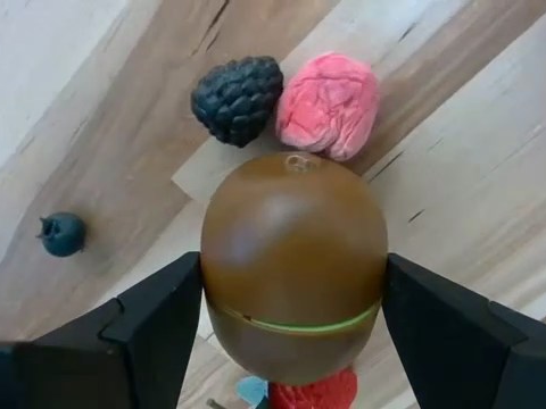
the small dark berry near [63, 233] lateral side vs the fingertips	Left
in-plane offset from the tool axis to the black berry near [236, 98]	Left 1.8 cm, then up 4.9 cm
offset from gripper axis to the pink berry near [329, 102]	Right 0.8 cm, then up 4.8 cm
the black berry near [236, 98] ahead of fingertips along the gripper's pointing direction	0.9 cm
gripper-frame up/down to the small dark berry near [63, 233]	Up 0.5 cm
lens-to-pink berry near [329, 102] distance	10.1 cm
